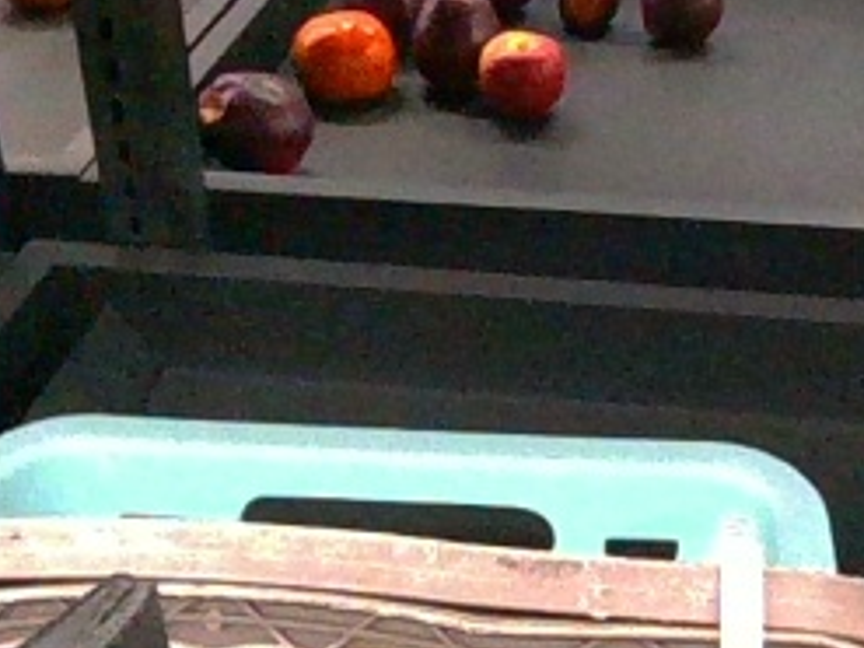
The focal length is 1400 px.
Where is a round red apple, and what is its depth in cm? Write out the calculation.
Position in the image: (519, 64)
Edges: (522, 33), (522, 120)
Span in the image = 120 - 33 = 87 px
Real span ~ 7.2 cm
Depth = focal length * real span / span in the image = 1400 * 7.2 / 87 = 115.9 cm
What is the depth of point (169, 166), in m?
0.815
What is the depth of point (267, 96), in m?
1.040
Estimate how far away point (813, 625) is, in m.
0.244
